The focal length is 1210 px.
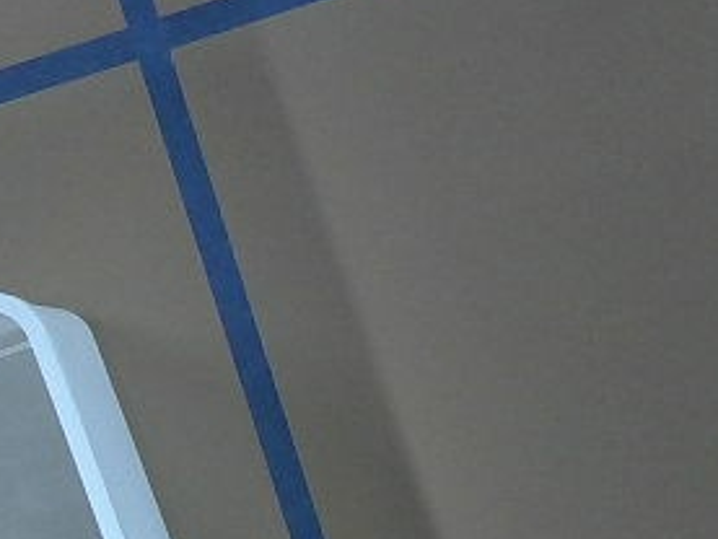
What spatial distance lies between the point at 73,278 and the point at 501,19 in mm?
150

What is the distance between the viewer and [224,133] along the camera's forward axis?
0.362 m

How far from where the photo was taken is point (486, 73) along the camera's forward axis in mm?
366

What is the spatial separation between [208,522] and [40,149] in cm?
12.5

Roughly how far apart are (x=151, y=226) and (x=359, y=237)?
0.063m

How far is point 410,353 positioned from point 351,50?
93 millimetres

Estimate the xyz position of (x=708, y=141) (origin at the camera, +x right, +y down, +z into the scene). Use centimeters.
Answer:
(10.3, -3.8, 37.1)

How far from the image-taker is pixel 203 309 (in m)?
0.363

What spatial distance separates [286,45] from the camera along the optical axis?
0.363 meters

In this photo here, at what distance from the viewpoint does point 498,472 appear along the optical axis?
0.370m

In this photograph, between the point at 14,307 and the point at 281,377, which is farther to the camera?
the point at 281,377

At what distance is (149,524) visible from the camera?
326mm

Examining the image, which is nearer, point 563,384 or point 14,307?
point 14,307

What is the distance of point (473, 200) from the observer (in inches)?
14.46

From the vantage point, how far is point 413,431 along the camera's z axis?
1.209 feet

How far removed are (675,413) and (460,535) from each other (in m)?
0.074

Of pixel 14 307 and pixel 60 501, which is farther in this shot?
pixel 60 501

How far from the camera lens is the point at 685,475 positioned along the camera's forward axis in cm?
37.4

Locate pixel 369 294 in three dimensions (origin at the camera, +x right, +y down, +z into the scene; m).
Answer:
(0.003, 0.008, 0.366)

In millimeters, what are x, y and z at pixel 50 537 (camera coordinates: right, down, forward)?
(-94, 82, 361)

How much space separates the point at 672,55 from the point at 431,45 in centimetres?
7.1
